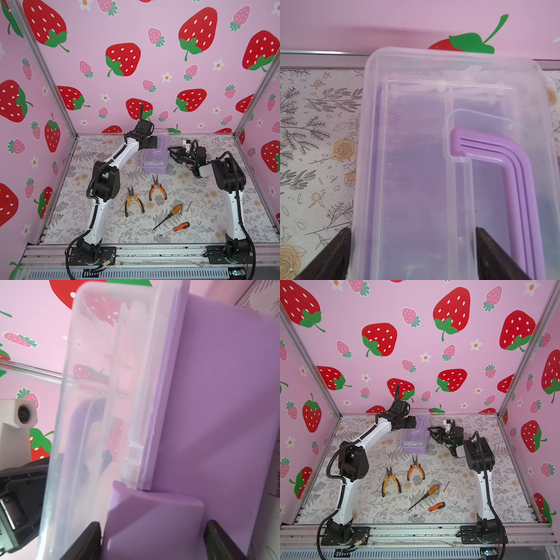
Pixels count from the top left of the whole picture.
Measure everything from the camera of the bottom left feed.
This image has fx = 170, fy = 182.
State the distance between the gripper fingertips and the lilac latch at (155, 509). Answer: 0.9 in
